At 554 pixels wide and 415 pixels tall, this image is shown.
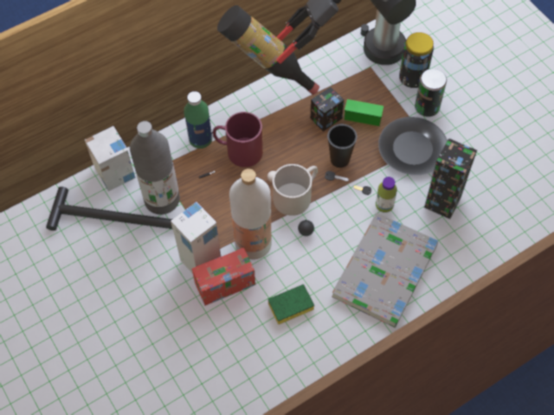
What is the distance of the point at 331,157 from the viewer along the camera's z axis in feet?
7.273

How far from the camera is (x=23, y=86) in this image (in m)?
2.378

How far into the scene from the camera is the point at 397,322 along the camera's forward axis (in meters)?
2.020

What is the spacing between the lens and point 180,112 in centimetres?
287.7

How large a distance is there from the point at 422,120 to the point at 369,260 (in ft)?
1.409

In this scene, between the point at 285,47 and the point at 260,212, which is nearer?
the point at 260,212

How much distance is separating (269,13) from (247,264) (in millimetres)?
1017

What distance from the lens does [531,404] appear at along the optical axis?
101.93 inches

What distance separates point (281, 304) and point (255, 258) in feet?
0.465

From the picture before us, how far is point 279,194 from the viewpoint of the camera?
6.909ft

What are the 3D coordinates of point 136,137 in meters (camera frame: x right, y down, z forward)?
(-0.306, -0.152, 1.961)

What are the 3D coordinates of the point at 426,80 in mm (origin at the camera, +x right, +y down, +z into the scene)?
(367, -312, 2216)

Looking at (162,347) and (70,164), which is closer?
(162,347)

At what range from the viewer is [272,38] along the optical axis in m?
2.142

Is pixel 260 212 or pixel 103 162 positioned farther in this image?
pixel 103 162

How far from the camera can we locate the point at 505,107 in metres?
2.323

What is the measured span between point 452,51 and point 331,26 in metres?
0.666
